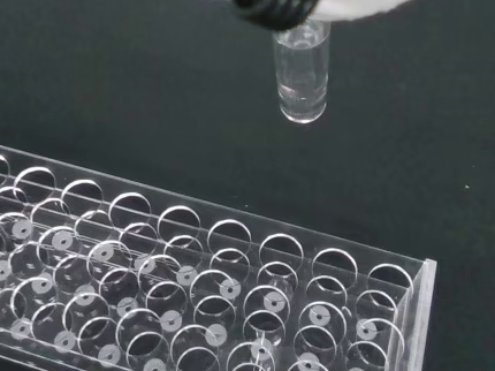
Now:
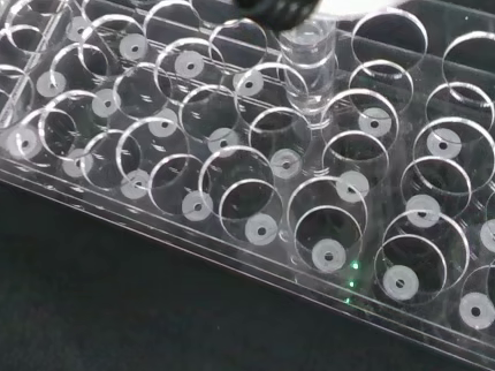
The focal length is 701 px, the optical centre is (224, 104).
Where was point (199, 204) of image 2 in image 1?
[66, 340]
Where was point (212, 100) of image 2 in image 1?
[78, 265]
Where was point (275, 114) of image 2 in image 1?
[121, 273]
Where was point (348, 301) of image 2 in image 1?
out of view
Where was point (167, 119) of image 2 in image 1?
[45, 280]
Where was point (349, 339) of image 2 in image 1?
out of view
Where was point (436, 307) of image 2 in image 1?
out of view
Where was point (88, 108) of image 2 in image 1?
out of view
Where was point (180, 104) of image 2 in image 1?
[55, 269]
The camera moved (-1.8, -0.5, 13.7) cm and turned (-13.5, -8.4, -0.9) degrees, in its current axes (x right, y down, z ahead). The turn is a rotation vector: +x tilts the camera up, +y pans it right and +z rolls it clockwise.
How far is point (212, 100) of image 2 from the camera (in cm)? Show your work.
Match in image 1: (78, 265)
Lens distortion: small
With the camera's turn undone = (78, 265) rotated by (13.5, 8.4, 0.9) degrees = (184, 94)
Shift in x = 184 − 212 = -28 px
Pixels from centre = 184 − 224 = -40 px
Depth = (focal length × move right − pixels from centre × move ahead) ÷ shift = (701 × (-1.8) − (-40) × 13.7) ÷ (-28) = (-1261.8 − (-548)) ÷ (-28) = -713.8 ÷ (-28) = 25.5 cm
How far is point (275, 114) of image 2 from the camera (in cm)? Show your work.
Match in image 1: (121, 273)
Lens distortion: small
With the camera's turn undone = (121, 273) rotated by (13.5, 8.4, 0.9) degrees = (225, 103)
Shift in x = 225 − 275 = -50 px
Pixels from centre = 225 − 224 = 1 px
Depth = (focal length × move right − pixels from centre × move ahead) ÷ shift = (701 × (-1.8) − 1 × 13.7) ÷ (-50) = (-1261.8 − 13.7) ÷ (-50) = -1275.5 ÷ (-50) = 25.5 cm
